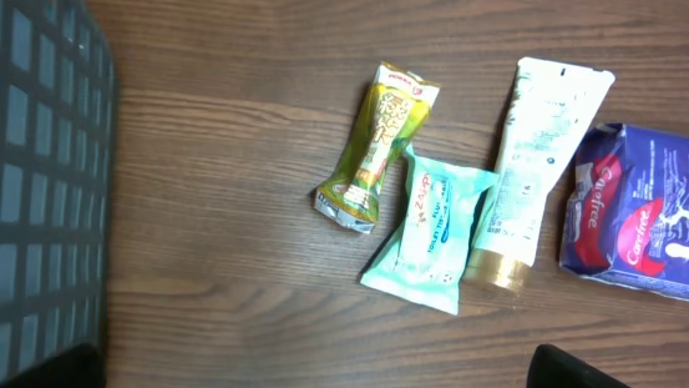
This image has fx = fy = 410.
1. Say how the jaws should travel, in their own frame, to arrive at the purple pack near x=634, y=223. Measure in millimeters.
The TCP reaches the purple pack near x=634, y=223 after a tool-frame translation of 248 millimeters right, 62 millimeters down and 203 millimeters forward.
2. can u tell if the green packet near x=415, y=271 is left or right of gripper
To grasp the green packet near x=415, y=271, the jaws have to slide right.
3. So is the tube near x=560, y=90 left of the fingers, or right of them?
From the hand's current position, the tube near x=560, y=90 is to the right.
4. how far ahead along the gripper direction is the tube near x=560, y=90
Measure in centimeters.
The remaining forward travel before the fingers are even with the tube near x=560, y=90 is 29.6 centimeters.
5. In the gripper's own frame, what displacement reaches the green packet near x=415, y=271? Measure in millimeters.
The TCP reaches the green packet near x=415, y=271 after a tool-frame translation of 87 millimeters right, 106 millimeters down and 207 millimeters forward.
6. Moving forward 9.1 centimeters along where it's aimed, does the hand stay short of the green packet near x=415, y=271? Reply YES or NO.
YES
